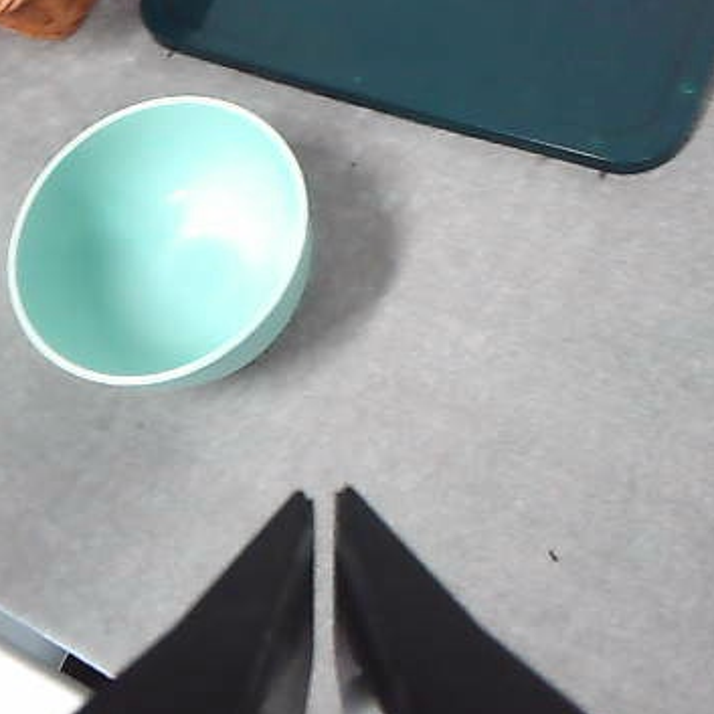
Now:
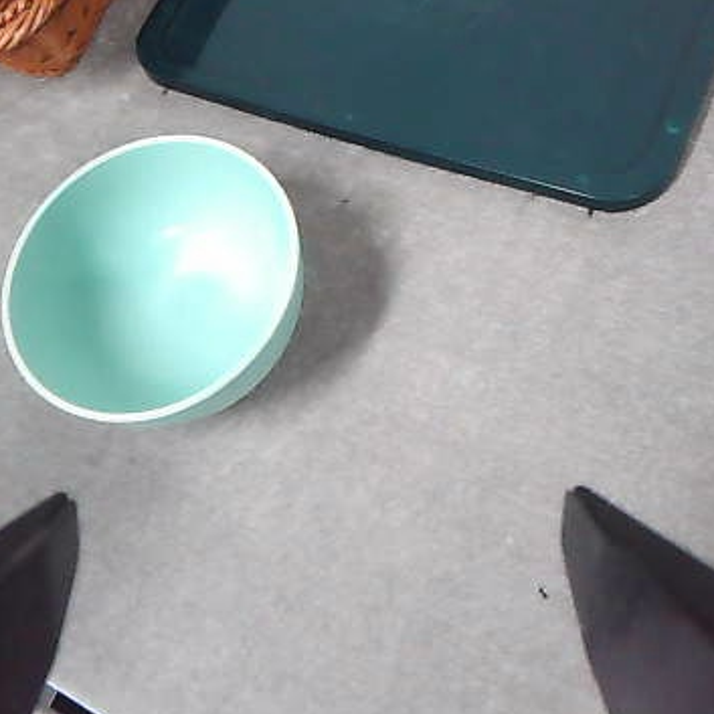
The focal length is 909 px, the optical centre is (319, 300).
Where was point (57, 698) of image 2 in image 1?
[68, 660]
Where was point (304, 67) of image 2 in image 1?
[311, 29]
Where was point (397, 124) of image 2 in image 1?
[406, 86]
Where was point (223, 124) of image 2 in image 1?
[229, 87]
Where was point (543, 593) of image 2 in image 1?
[553, 556]
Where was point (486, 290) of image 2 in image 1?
[496, 253]
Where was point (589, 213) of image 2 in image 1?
[601, 175]
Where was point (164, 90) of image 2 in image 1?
[169, 52]
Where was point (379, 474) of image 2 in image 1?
[388, 438]
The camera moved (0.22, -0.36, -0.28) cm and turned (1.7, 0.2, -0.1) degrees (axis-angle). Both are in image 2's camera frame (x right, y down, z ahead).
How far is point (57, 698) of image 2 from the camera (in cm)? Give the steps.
Match in image 1: (68, 660)
Lens distortion: small
Without the rotation = (68, 660) rotated by (-1.7, -0.2, 0.1) degrees = (61, 692)
Parallax in y = 692 − 698 = -6 px, too small to triangulate
Estimated depth ≈ 34.7 cm
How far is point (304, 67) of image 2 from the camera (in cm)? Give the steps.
Match in image 1: (311, 29)
Lens distortion: small
Without the rotation = (311, 29) rotated by (-1.7, -0.2, 0.1) degrees = (308, 58)
Parallax in y = 58 − 67 = -9 px, too small to triangulate
Estimated depth ≈ 43.1 cm
